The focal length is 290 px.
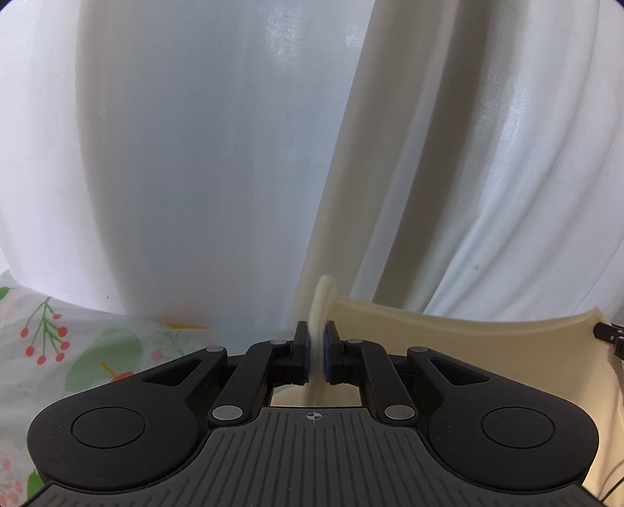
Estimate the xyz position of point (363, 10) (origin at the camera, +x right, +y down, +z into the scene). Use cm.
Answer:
(2.9, -14.1, 12.0)

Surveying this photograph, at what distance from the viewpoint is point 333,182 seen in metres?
0.19

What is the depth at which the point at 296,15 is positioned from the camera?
0.12m

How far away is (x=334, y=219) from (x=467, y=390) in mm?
162

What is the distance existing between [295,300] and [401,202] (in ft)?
0.41

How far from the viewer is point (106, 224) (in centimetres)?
19.6

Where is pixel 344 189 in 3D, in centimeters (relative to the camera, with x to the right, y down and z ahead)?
(2.1, -4.7, 19.7)

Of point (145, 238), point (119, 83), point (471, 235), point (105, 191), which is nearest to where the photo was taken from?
point (119, 83)

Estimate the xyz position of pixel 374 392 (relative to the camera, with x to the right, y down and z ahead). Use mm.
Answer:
(16, 34, 68)

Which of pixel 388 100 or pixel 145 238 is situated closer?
pixel 388 100

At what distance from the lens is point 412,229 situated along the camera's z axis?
240mm

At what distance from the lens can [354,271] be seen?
0.26 m

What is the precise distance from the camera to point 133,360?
204 mm

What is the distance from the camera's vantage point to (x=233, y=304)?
0.839ft

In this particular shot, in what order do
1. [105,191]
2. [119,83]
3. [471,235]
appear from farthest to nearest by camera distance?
[471,235] > [105,191] > [119,83]

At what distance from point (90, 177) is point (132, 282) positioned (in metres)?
0.10

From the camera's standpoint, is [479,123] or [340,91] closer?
[340,91]

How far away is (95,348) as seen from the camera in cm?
20.0

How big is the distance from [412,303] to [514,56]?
10.27 inches

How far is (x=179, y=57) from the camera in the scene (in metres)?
0.13

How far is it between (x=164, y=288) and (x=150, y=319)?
0.04m

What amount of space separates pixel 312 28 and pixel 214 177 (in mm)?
115
